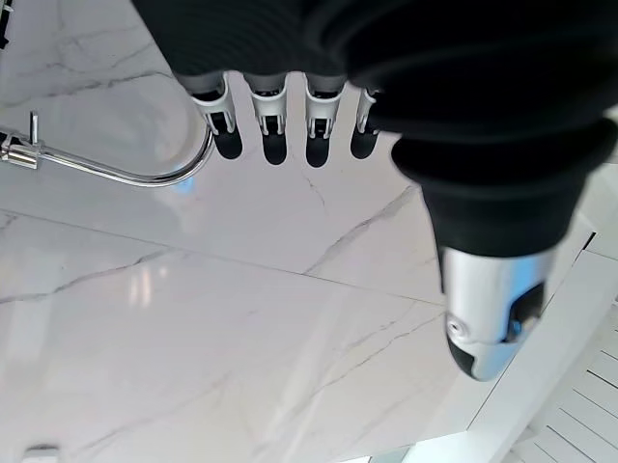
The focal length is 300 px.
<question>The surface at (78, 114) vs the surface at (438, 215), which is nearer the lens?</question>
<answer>The surface at (438, 215)</answer>
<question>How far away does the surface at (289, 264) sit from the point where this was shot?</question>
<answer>0.749 m</answer>
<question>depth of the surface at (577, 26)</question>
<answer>0.083 m</answer>
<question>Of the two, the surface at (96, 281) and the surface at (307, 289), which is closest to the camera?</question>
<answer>The surface at (96, 281)</answer>
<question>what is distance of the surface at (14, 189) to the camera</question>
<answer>0.466 m</answer>
